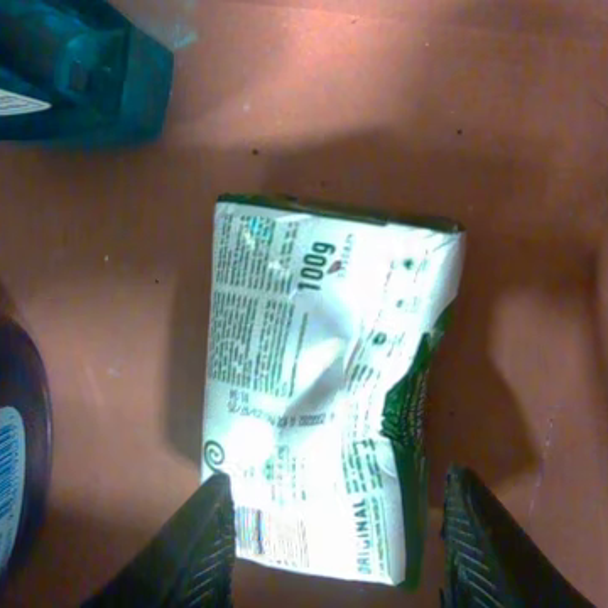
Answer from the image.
**Question:** Does moving the gripper forward 8 cm result in the fingertips stopping short of the green-and-white packet? Format: JSON
**Answer:** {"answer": false}

**Question:** Relative to the photo, should the green-and-white packet be pushed down or up so it arrives at the teal bottle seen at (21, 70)? Format: JSON
**Answer:** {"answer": "up"}

**Question:** To place the green-and-white packet at the teal bottle, which direction across the image would it travel, left or right? Format: JSON
**Answer:** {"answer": "left"}

**Question:** Say the robot moves its gripper 2 cm forward in the direction it's pointing. Would the fingertips end up short of where they'd be level with the teal bottle? Format: JSON
**Answer:** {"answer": true}

